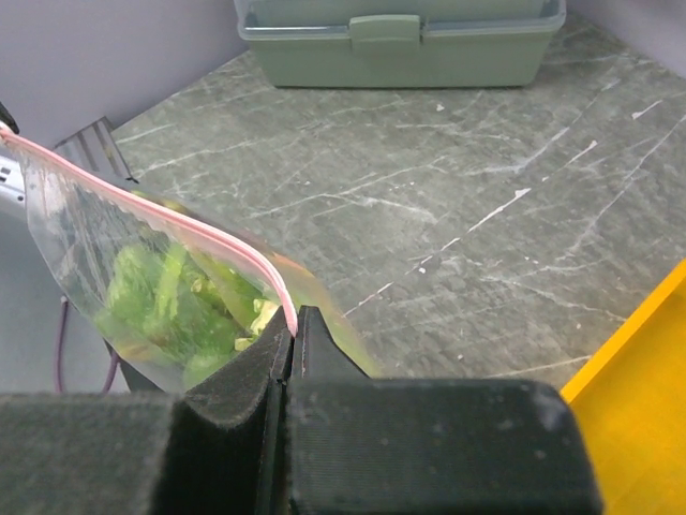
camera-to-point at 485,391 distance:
35 millimeters.
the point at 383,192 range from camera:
628 millimeters.
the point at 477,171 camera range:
622 millimeters.
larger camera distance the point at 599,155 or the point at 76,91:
The point at 76,91.
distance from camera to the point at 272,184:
661 millimeters.
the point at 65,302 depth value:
616 millimeters.
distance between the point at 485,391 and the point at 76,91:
862 millimeters.
